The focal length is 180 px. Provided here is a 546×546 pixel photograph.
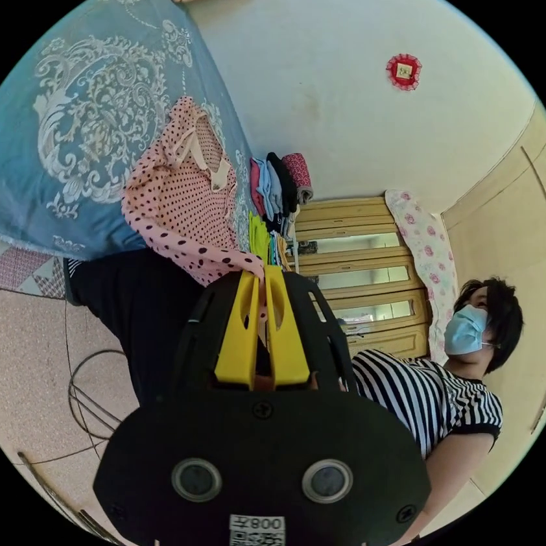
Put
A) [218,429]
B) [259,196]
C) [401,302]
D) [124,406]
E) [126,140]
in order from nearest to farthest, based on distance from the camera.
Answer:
1. [218,429]
2. [126,140]
3. [124,406]
4. [259,196]
5. [401,302]

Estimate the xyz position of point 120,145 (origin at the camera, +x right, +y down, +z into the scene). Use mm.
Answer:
(-262, -225, 200)

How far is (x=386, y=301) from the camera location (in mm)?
1723

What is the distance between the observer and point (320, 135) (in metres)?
1.134

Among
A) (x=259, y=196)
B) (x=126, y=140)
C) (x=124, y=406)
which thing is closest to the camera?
(x=126, y=140)

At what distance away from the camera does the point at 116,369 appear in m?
0.571

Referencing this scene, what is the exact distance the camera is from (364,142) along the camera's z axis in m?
1.171

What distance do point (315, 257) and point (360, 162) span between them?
1054 mm

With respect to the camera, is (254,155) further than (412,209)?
No

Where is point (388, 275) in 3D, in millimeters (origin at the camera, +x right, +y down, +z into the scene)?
(1260, 30, 1778)

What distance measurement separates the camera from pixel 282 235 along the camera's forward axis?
5.590 feet

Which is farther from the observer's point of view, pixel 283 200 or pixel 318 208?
pixel 318 208

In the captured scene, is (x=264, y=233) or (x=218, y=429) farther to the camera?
(x=264, y=233)

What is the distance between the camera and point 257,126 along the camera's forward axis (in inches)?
40.16

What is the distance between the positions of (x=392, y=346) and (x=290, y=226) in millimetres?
1636

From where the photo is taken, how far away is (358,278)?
1.824 metres

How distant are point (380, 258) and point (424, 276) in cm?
55.6

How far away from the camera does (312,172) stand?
1.569 m

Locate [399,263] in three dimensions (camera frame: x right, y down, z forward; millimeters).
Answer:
(1398, -104, 1752)

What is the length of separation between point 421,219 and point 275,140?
1880mm

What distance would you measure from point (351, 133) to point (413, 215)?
1.289m

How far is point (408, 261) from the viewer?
1734 mm

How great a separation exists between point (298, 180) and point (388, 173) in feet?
3.887
